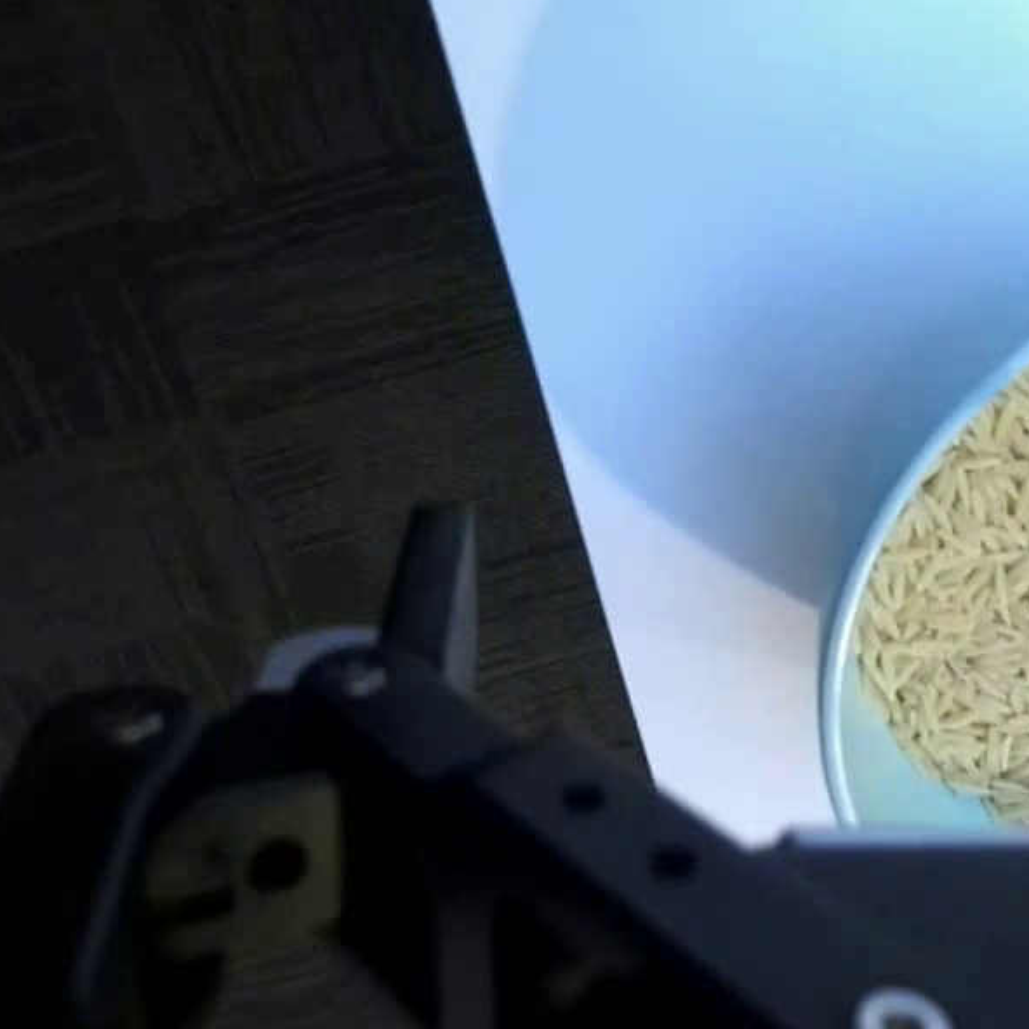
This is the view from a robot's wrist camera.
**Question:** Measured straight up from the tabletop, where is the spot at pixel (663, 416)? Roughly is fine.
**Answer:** Approximately 0 cm.

